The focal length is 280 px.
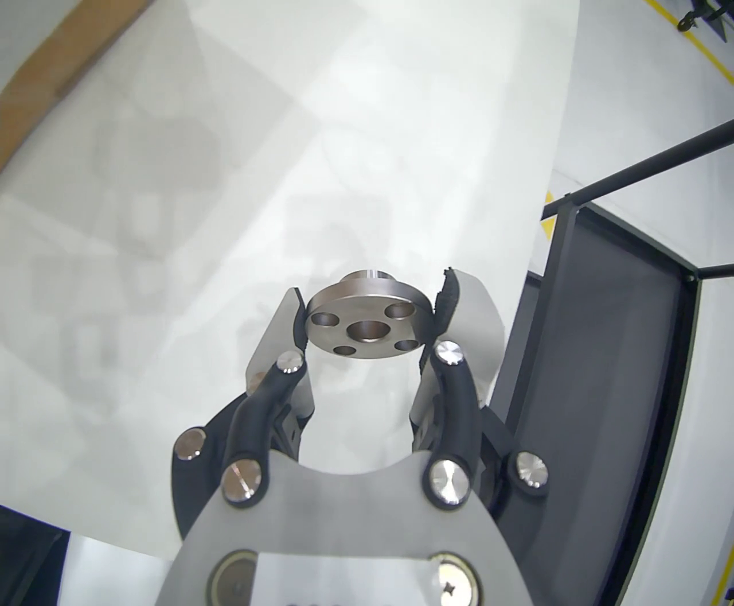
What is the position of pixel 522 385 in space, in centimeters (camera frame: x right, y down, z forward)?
(28.5, 15.2, 43.7)

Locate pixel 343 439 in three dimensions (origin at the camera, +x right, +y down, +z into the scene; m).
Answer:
(-0.004, 0.094, 0.174)

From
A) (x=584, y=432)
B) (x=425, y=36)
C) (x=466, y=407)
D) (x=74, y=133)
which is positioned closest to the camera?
(x=466, y=407)

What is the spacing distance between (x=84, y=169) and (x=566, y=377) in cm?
64.5

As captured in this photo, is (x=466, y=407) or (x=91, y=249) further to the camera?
(x=91, y=249)

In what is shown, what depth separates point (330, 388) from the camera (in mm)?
175

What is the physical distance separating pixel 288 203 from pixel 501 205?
15.3 centimetres

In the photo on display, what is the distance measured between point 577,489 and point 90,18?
2.661 feet

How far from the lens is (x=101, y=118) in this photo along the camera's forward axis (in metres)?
0.157

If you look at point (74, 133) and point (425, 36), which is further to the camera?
point (425, 36)

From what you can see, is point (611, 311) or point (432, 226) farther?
point (611, 311)

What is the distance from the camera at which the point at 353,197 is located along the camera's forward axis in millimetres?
179

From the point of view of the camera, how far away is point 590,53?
1013 mm

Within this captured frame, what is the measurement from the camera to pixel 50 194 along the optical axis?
0.152 metres

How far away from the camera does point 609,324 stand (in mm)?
467

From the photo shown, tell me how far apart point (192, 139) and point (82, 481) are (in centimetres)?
21.5

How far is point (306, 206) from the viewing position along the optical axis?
174 millimetres

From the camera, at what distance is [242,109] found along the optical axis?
17.0cm

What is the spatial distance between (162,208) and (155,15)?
134 millimetres

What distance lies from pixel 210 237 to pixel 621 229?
0.669 metres

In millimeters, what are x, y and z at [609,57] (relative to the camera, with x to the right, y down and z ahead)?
(1160, -1048, 1034)

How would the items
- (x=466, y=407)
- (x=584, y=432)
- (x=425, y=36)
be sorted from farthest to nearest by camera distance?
1. (x=584, y=432)
2. (x=425, y=36)
3. (x=466, y=407)

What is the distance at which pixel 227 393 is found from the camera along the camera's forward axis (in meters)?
0.165
